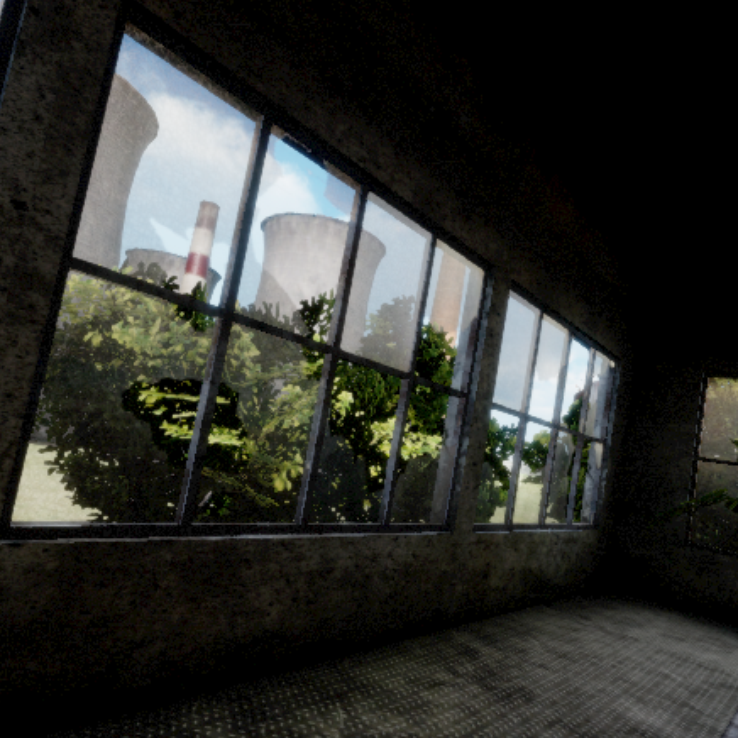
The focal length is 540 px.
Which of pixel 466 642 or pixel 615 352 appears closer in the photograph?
pixel 466 642

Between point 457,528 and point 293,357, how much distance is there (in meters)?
6.78

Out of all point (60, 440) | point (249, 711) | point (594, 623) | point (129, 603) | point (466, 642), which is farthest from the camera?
point (60, 440)

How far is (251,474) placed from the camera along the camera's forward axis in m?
9.93

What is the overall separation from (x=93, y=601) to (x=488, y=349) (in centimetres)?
397

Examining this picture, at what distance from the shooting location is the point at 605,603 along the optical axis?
288 inches

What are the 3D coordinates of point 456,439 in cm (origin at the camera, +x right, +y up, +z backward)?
(85, -69, -522)

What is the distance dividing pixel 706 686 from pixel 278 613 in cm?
402

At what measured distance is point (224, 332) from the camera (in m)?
3.25

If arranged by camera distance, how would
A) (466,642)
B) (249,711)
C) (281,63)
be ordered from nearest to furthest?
(249,711), (281,63), (466,642)

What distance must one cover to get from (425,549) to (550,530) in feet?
9.22

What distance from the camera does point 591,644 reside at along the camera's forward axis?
5.38m

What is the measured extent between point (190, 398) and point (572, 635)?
5.95 m

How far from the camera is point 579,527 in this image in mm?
7655

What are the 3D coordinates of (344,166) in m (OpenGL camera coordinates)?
(-0.17, 1.43, -3.93)

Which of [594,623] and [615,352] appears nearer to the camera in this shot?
[594,623]

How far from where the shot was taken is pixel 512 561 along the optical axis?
19.7 ft

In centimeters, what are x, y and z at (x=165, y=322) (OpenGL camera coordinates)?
(-361, 80, -968)

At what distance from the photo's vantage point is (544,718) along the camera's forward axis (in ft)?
11.7

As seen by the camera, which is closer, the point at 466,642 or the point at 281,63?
the point at 281,63

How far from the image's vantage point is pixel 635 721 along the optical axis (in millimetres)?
3740

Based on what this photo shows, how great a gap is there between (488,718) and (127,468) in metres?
8.54

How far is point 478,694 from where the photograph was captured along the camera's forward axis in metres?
3.75
